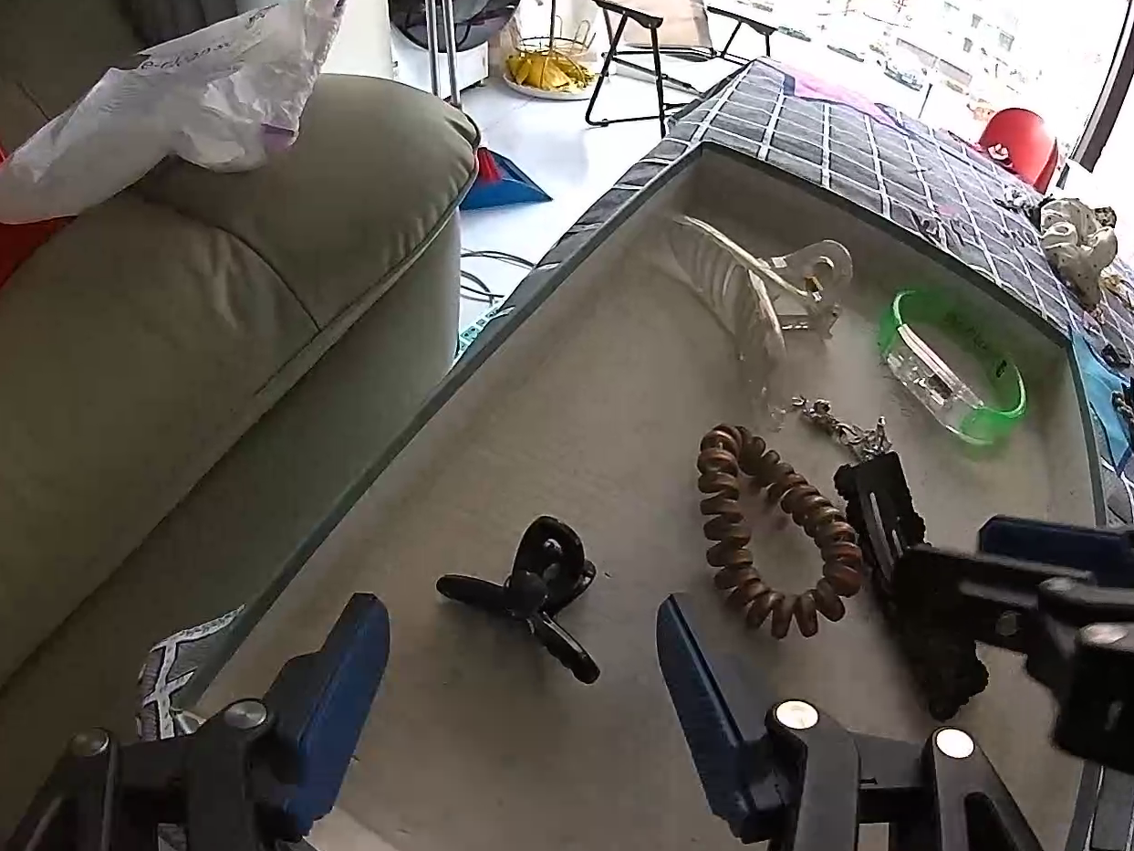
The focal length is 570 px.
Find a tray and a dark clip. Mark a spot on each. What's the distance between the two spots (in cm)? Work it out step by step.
Tray: pixel (528, 814), depth: about 10.7 cm
Dark clip: pixel (554, 570), depth: about 12.7 cm
Gap across the image: about 5.3 cm
Depth gap = 12.7 - 10.7 = 2.0 cm
Straight-line distance = sqrt(gap across the image^2 + depth gap^2) = sqrt(5.3^2 + 2.0^2) = 5.7 cm
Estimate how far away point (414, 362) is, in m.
0.517
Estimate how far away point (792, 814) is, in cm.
5.2
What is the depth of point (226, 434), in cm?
38.0
